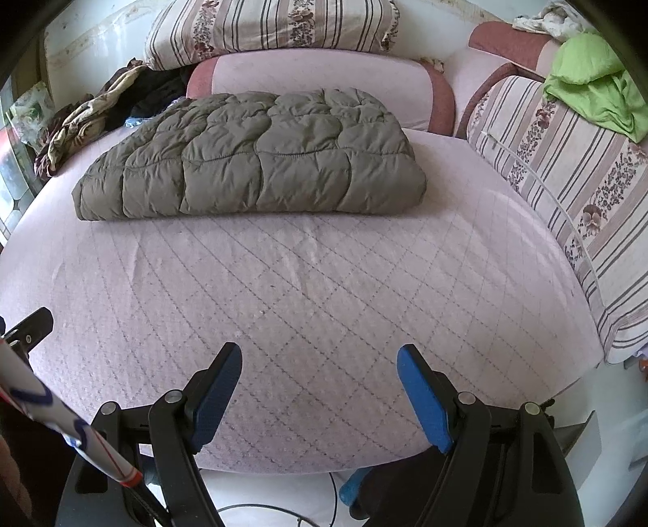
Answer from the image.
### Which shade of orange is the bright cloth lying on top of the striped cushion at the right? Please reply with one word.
Green.

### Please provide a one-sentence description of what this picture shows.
A gripper with two open jaws is positioned before a pale pink quilted surface, on which a folded grey-green padded item lies among striped and pink cushions and some loose cloths.

### depth from camera for the folded jacket at <259, 161>
approx. 25.8 cm

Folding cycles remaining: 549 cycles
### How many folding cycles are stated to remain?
There are 549 cycles remaining.

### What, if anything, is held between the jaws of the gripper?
Nothing is held between the jaws of the gripper.

